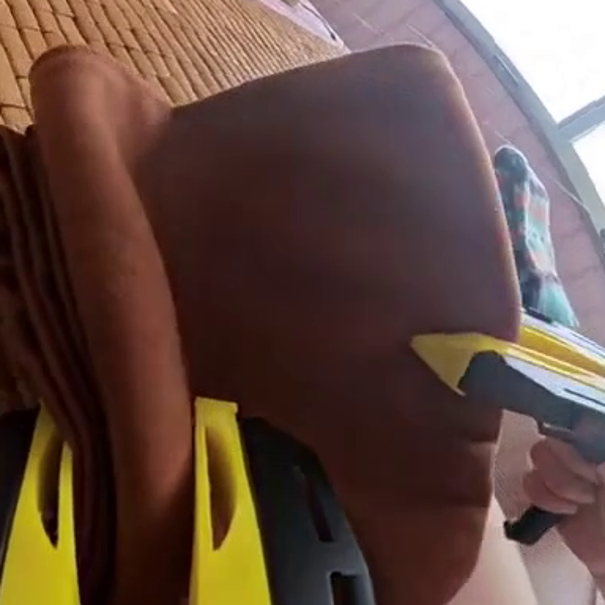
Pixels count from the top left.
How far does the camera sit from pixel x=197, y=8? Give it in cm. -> About 59.5 centimeters.
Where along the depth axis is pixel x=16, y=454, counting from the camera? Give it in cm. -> About 7.6 centimeters.
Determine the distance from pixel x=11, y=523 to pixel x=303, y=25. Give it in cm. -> About 123.2 centimeters.
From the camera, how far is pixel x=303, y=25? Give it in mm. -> About 1046 millimeters.
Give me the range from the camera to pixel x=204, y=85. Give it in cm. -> About 46.9 centimeters.
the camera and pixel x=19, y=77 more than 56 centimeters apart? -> No.
